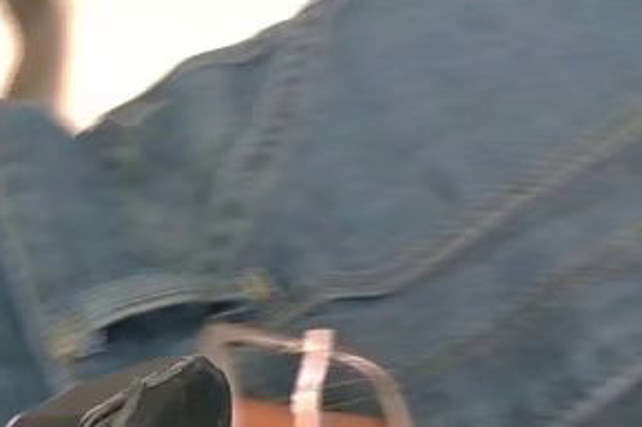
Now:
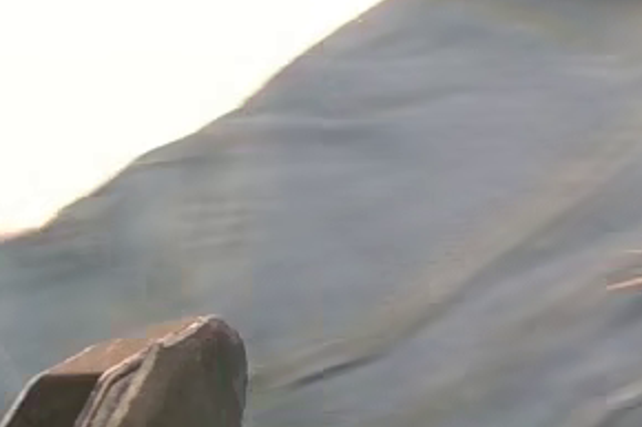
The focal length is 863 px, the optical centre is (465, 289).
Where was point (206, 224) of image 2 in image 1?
[250, 135]
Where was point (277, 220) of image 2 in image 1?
[322, 136]
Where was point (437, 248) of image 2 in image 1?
[483, 179]
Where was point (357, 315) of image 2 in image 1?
[391, 244]
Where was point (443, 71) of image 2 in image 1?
out of view
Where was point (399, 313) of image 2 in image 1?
[435, 246]
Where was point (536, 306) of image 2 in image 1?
[582, 251]
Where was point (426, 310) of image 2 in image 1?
[463, 246]
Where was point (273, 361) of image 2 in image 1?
[300, 287]
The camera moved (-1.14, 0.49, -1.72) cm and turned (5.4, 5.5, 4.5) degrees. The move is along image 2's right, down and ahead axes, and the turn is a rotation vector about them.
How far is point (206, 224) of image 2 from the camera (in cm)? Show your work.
In image 1: (250, 135)
Lens distortion: small
With the camera's turn undone = (250, 135) rotated by (-5.4, -5.5, -4.5) degrees = (154, 235)
Disparity in x = 154 - 206 = -52 px
Pixels from centre = 154 - 465 = -311 px
Depth = (focal length * move right - pixels from centre * move ahead) / disparity = (863 * (-1.14) - (-311) * (-1.72)) / (-52) = (-983.82 - 534.92) / (-52) = -1518.74 / (-52) = 29.2 cm
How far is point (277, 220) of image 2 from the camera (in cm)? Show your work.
In image 1: (322, 136)
Lens distortion: small
With the camera's turn undone = (322, 136) rotated by (-5.4, -5.5, -4.5) degrees = (229, 231)
Disparity in x = 229 - 277 = -48 px
Pixels from centre = 229 - 465 = -236 px
Depth = (focal length * move right - pixels from centre * move ahead) / disparity = (863 * (-1.14) - (-236) * (-1.72)) / (-48) = (-983.82 - 405.92) / (-48) = -1389.74 / (-48) = 29.0 cm
